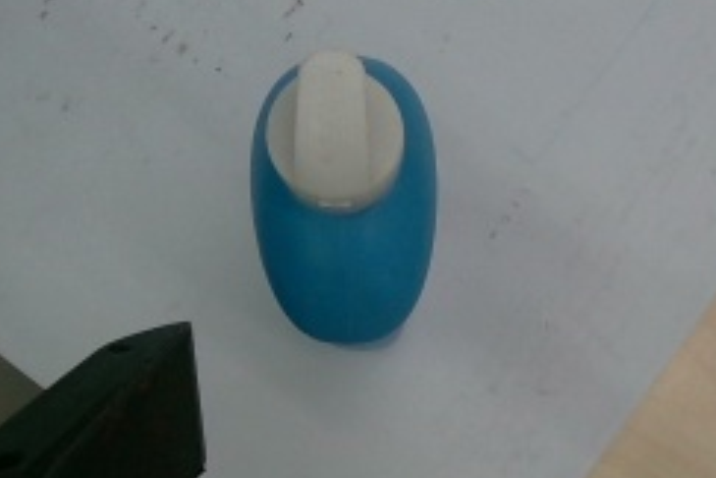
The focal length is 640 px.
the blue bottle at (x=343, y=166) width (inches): 1.9
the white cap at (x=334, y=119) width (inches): 1.2
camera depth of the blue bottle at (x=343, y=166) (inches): 5.8
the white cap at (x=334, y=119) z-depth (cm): 14.3
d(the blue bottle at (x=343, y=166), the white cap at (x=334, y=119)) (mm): 11
